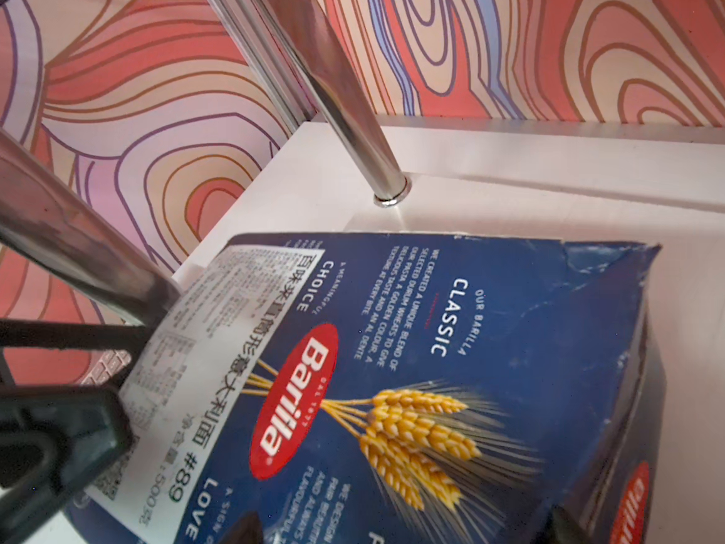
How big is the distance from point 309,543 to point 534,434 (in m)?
0.065

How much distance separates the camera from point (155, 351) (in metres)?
0.185

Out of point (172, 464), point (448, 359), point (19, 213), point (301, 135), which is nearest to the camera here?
point (448, 359)

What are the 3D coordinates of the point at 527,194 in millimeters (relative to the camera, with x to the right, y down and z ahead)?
(103, -45, 256)

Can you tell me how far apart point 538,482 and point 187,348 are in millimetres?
141

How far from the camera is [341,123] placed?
0.272 m

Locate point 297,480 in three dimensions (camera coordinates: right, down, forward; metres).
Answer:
(-0.018, 0.057, 0.122)

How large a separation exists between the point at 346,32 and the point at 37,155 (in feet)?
1.176

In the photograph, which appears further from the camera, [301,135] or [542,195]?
[301,135]

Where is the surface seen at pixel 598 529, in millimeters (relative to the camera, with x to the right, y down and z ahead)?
(57, 58, 94)

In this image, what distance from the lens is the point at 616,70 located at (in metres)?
0.340

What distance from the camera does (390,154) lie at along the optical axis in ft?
0.980

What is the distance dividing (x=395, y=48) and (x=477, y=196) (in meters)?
0.274

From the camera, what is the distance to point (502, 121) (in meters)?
0.442

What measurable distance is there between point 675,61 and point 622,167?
81 millimetres

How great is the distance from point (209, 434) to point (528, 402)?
0.346 ft

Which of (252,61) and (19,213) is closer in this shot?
(19,213)

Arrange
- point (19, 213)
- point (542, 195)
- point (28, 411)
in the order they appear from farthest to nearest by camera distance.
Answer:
point (542, 195) → point (19, 213) → point (28, 411)

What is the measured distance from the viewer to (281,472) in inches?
4.96

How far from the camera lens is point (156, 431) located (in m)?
0.158

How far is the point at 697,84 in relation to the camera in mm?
308

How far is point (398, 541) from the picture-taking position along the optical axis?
0.100 metres

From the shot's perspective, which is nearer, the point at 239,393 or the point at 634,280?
the point at 634,280
